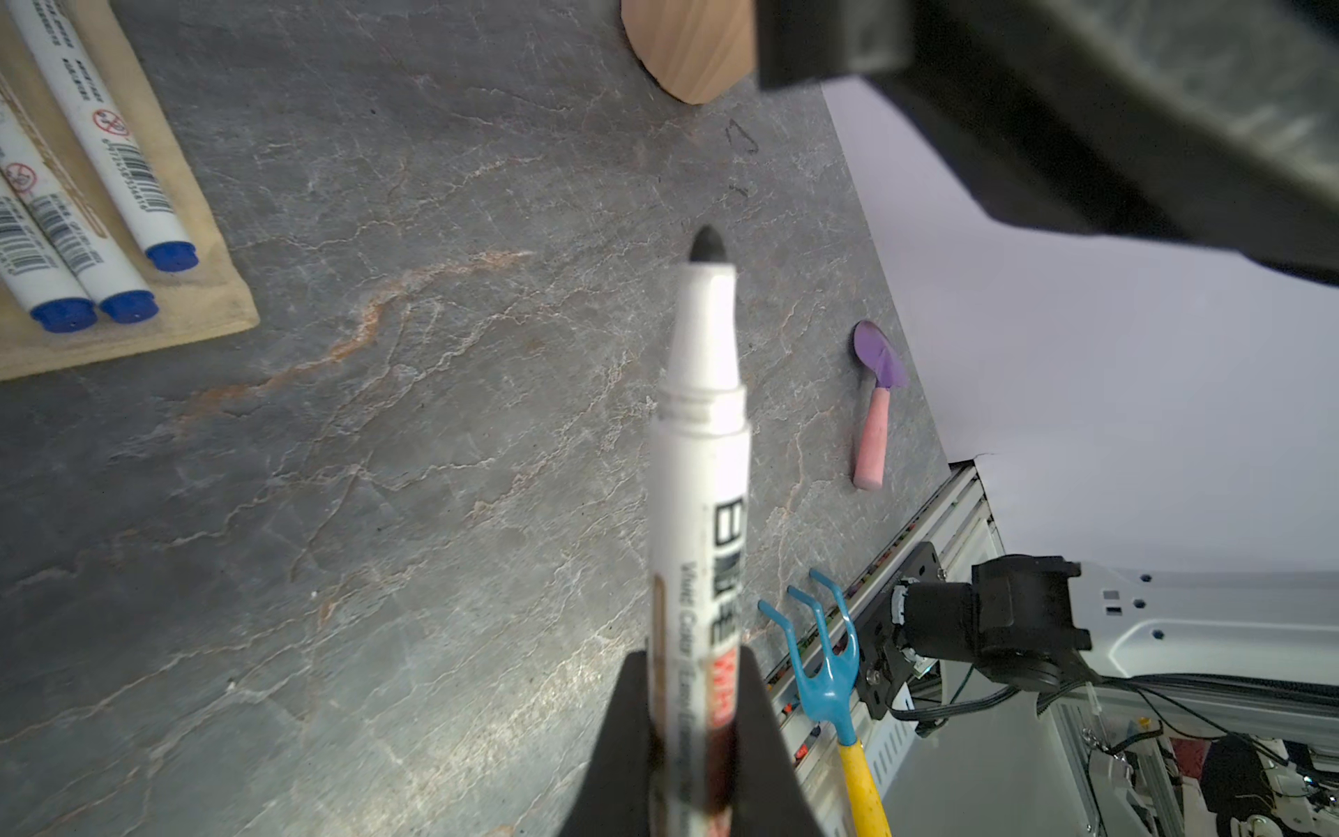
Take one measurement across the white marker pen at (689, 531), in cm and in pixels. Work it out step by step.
Real size ≈ 1.2 cm
Edge pixels: (650, 530), (744, 534)
Apparent size = √((744 - 650)² + (534 - 530)²) = 94 px
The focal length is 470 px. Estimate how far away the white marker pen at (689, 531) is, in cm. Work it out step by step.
Depth = focal length · real size / apparent size = 470 · 1.2 / 94 = 6.0 cm
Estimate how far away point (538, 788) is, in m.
0.22
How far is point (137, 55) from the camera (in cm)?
18.8
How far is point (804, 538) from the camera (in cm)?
38.9
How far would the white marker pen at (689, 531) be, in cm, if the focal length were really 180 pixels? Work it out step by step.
Depth = focal length · real size / apparent size = 180 · 1.2 / 94 = 2.3 cm
